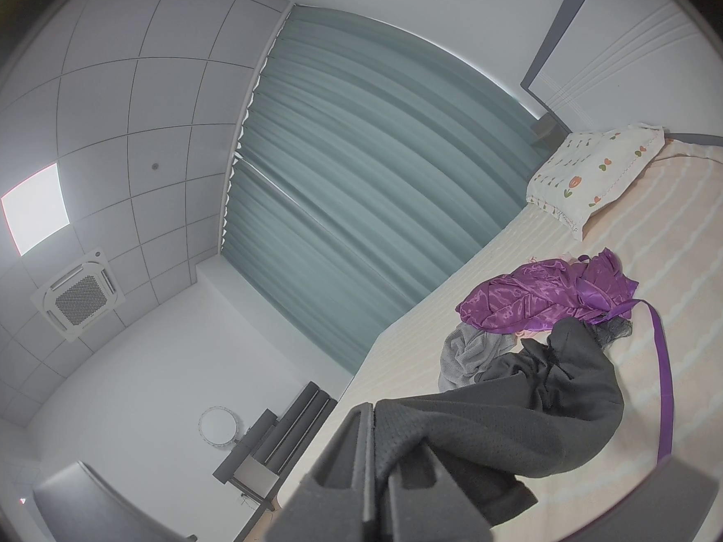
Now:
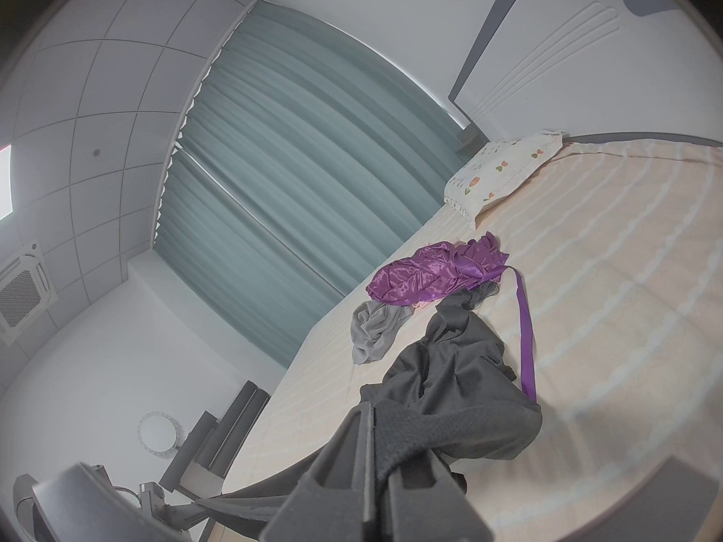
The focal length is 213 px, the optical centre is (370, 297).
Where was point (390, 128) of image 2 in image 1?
[458, 122]
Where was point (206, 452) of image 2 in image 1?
[264, 448]
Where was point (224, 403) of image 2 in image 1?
[285, 402]
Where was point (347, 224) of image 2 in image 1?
[417, 228]
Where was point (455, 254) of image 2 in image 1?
[576, 278]
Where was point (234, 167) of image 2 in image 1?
[296, 174]
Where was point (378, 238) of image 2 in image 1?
[453, 242]
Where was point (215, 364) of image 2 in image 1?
[279, 364]
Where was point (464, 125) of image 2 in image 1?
[539, 115]
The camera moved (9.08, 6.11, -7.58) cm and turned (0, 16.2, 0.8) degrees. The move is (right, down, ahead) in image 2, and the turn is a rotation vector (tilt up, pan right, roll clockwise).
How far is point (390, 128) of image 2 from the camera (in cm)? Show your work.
Same point in image 1: (458, 122)
Lens distortion: too large to triangulate
Estimated depth ≈ 128.3 cm
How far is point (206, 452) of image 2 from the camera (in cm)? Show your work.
Same point in image 1: (264, 448)
Lens distortion: too large to triangulate
Estimated depth ≈ 160.1 cm
